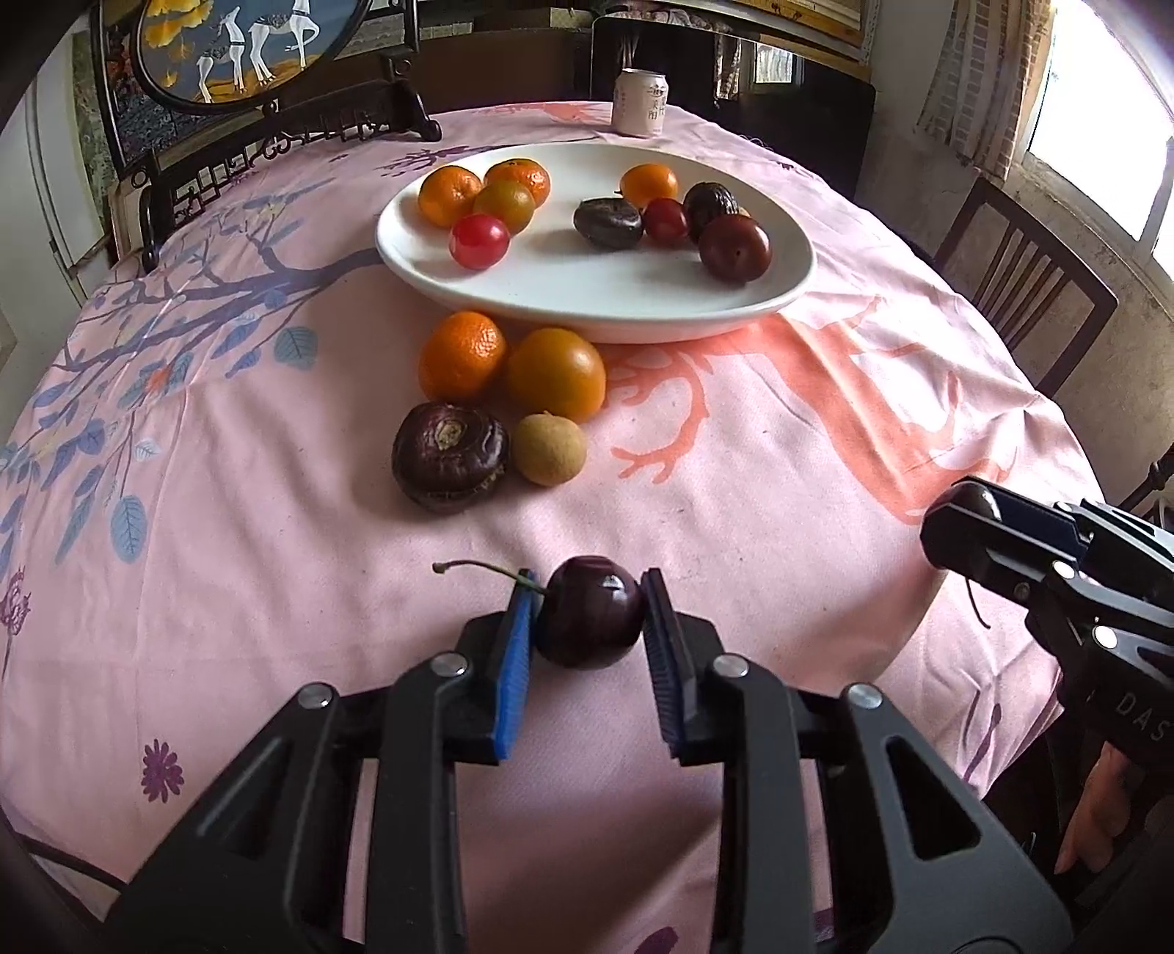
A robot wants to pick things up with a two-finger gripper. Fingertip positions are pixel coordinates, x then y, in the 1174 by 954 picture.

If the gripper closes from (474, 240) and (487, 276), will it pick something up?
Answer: Yes

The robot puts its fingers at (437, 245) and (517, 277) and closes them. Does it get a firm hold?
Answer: Yes

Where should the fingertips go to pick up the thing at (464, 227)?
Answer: [[445, 250], [517, 263]]

